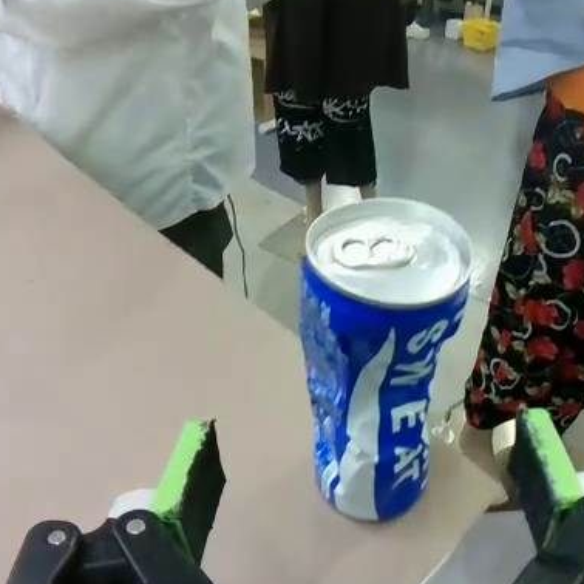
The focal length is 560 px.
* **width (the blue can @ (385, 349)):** 5 cm.
